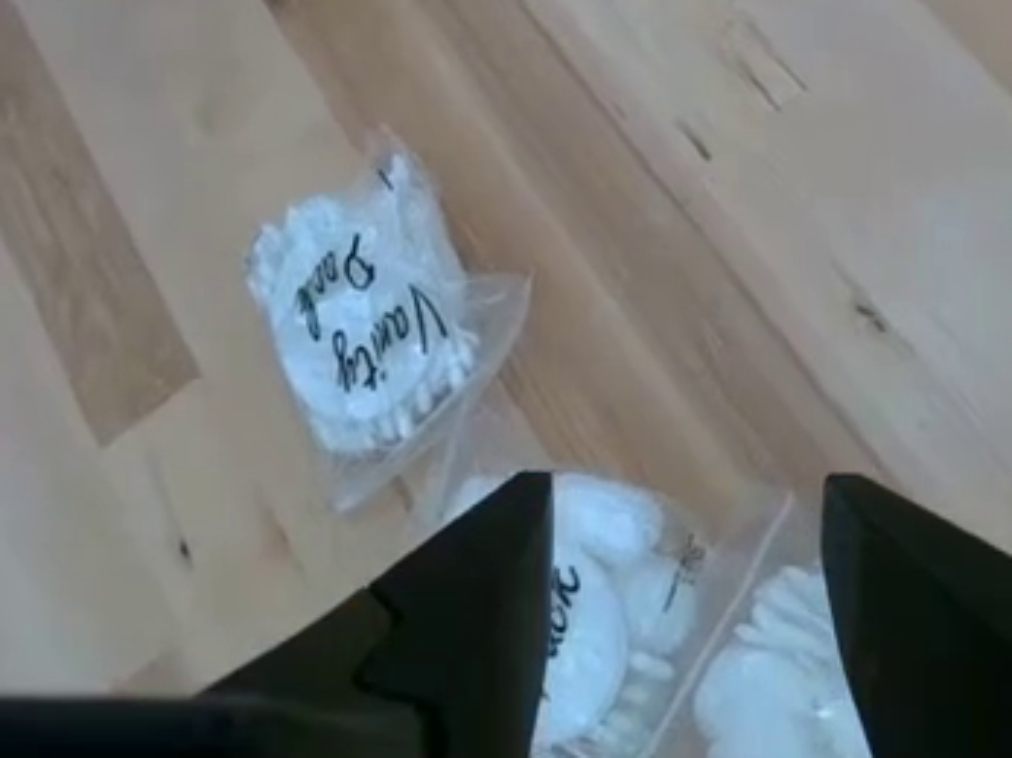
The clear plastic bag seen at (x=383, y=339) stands 0.041 m high.
